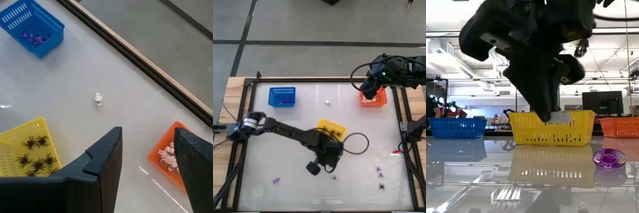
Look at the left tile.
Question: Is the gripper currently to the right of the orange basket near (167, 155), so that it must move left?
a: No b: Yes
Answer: a: No

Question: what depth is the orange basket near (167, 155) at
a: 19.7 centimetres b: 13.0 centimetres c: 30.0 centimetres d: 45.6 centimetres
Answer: d: 45.6 centimetres

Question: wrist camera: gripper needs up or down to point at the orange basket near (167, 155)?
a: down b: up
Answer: a: down

